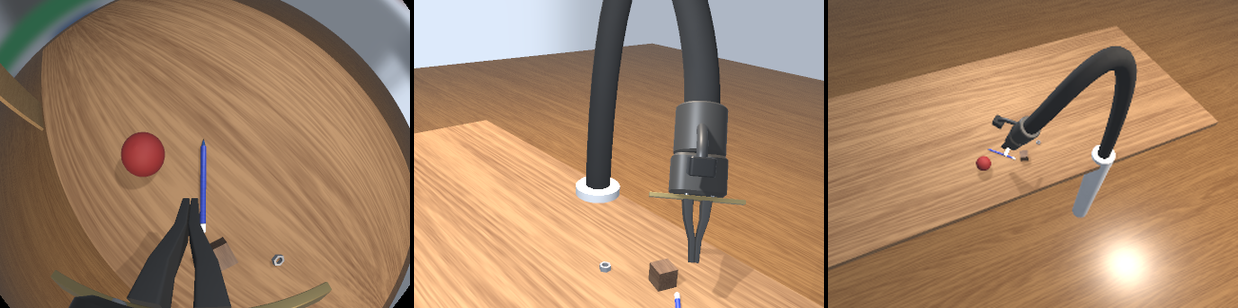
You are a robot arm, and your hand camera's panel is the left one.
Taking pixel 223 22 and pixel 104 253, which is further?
pixel 223 22

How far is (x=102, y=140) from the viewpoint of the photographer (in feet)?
0.713

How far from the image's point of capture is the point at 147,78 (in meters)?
0.259

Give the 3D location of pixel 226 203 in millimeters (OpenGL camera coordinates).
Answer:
(30, -67, -199)

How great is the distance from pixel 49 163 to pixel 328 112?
1.625 meters

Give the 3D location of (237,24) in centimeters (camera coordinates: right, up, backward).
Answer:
(9.9, 38.5, -34.5)

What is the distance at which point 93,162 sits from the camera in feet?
0.673

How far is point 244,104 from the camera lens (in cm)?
24.9

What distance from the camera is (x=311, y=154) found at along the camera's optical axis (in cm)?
22.7

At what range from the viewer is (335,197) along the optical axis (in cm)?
20.5

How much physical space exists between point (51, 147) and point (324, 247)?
54.9cm

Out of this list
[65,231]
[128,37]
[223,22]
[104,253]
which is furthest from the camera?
[65,231]

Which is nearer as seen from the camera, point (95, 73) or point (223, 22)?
point (95, 73)

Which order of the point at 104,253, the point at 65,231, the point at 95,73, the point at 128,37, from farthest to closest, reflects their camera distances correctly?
the point at 65,231 → the point at 128,37 → the point at 95,73 → the point at 104,253

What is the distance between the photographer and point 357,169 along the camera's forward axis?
223mm

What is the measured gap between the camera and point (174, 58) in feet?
0.913

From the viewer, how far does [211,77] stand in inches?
10.39

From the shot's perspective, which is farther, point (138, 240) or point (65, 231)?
point (65, 231)

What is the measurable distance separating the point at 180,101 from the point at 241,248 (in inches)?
9.51

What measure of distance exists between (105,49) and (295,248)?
1.995 feet

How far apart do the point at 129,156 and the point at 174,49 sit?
0.898 ft

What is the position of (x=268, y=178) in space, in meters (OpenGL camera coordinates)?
(0.092, -0.035, -0.212)

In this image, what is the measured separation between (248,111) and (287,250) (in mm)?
231
